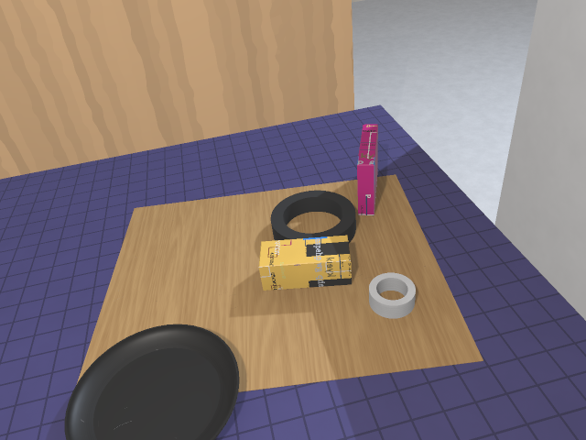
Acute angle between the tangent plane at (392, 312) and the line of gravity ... 0°
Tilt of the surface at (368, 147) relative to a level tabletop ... 0°
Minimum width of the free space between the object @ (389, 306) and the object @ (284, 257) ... 25 millimeters
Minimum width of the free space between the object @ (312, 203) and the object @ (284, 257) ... 8 millimeters
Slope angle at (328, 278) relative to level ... 90°
